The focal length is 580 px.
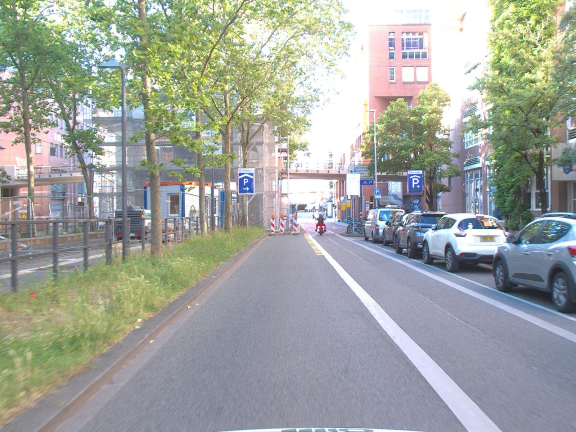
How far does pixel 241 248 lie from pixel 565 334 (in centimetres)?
1652

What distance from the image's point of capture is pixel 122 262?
1260 cm

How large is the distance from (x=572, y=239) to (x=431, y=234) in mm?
8894

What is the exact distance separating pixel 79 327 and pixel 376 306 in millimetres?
5219

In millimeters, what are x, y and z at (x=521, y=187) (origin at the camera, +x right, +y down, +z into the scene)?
(11739, -1349, 29082)

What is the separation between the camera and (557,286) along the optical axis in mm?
9689

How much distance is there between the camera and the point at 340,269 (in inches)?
654

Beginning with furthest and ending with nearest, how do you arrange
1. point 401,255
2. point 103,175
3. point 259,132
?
point 103,175 → point 259,132 → point 401,255

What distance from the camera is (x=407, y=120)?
140ft

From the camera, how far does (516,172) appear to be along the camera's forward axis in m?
25.8

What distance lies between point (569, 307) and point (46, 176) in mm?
56203

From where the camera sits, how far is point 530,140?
23.9 meters

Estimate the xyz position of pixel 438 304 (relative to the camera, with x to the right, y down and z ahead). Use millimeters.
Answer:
(2626, 1482, 10136)

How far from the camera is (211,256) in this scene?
15506mm

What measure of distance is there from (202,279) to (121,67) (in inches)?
198

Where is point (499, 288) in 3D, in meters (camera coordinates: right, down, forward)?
(4.56, 1.49, 12.48)

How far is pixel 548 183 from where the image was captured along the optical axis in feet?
90.9

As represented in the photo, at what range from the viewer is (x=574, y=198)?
27500mm

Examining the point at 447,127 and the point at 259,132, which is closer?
the point at 259,132

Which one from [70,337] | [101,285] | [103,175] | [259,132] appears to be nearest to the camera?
[70,337]

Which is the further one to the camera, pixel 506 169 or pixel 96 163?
pixel 96 163

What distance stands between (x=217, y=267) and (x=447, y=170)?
29.5 m

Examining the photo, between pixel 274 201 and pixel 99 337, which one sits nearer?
pixel 99 337
